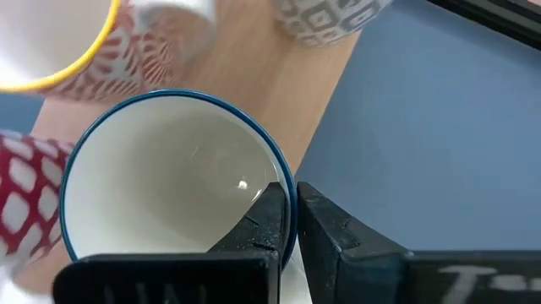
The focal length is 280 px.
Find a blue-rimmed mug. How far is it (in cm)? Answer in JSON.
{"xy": [169, 194], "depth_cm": 14.2}
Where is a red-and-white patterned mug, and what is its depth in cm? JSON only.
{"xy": [24, 194], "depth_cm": 12.6}
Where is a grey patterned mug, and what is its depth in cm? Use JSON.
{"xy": [329, 20], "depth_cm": 13.7}
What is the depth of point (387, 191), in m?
0.25
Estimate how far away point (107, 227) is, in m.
0.12
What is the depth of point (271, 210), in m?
0.08
